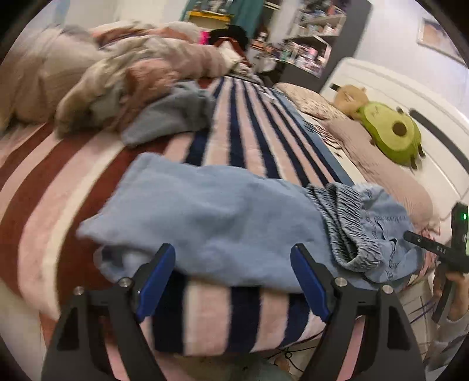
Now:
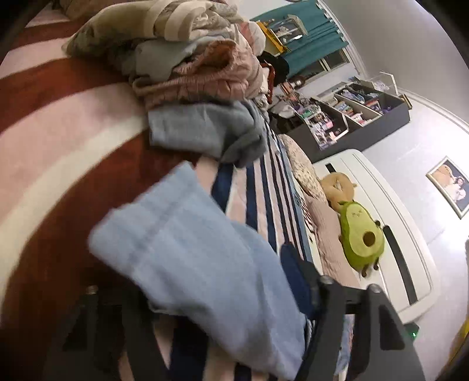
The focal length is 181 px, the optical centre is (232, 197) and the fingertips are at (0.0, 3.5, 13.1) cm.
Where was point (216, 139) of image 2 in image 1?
[172, 119]
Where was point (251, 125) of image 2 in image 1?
[186, 95]
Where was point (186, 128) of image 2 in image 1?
[145, 126]
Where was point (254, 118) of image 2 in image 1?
[188, 90]
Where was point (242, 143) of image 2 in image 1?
[193, 109]
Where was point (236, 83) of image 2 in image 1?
[155, 81]
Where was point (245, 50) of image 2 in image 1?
[144, 62]
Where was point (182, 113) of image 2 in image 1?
[137, 120]
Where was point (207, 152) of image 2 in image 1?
[176, 130]
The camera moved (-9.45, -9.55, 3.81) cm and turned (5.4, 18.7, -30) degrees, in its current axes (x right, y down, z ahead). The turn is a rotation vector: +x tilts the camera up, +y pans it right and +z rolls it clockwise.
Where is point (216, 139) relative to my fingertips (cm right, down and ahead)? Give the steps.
Match in image 1: (172, 119)
Lens distortion: large, but it mostly cancels out here
With the camera's turn undone = (172, 119) rotated by (-5.4, -18.7, 30) degrees = (155, 92)
Disparity in x = 155 - 216 = -61 px
Pixels from centre = 155 - 232 = -77 px
Depth = (focal length * move right - pixels from centre * move ahead) / disparity = (181 * (-9.45) - (-77) * 3.81) / (-61) = (-1710.45 - (-293.37)) / (-61) = -1417.08 / (-61) = 23.2 cm
Right of the camera: about -2.2 cm
Down from the camera: about -7.7 cm
Offset = (right, down, depth) - fingertips = (-2.2, -7.7, 23.2) - (0.0, 3.5, 13.1) = (-2.2, -11.2, 10.1) cm
Between the fingers? no
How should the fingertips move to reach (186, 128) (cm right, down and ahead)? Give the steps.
Match in image 1: (145, 126)
Lens distortion: too large to triangulate
Depth: about 17.9 cm
Right of the camera: about -5.0 cm
Down from the camera: about -7.4 cm
Offset = (right, down, depth) - fingertips = (-5.0, -7.4, 17.9) - (0.0, 3.5, 13.1) = (-5.0, -10.9, 4.8) cm
Between the fingers? no
